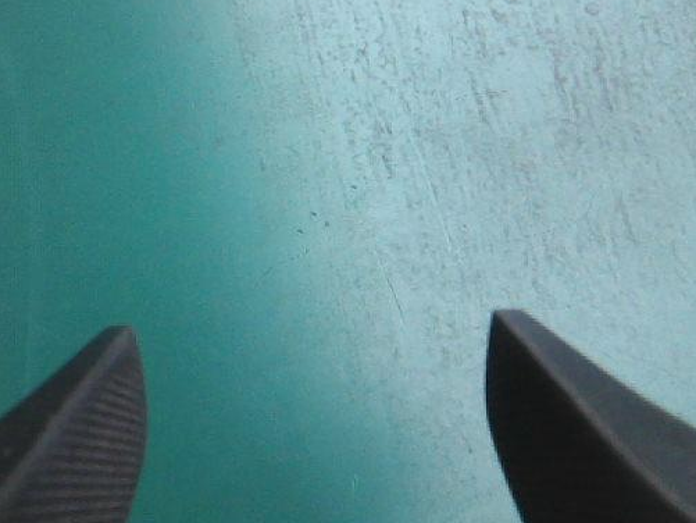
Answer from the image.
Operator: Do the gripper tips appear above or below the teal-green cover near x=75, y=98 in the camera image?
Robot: The gripper tips appear below the teal-green cover near x=75, y=98 in the camera image.
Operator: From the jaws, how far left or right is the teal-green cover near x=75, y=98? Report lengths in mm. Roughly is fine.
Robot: The off-center distance of the teal-green cover near x=75, y=98 from the gripper centerline is 149 millimeters left.
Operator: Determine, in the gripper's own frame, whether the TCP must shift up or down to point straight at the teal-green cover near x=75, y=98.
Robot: To aim directly at the teal-green cover near x=75, y=98, the end effector must shift, in its own frame, down.
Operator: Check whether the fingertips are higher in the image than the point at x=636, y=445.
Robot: Yes.
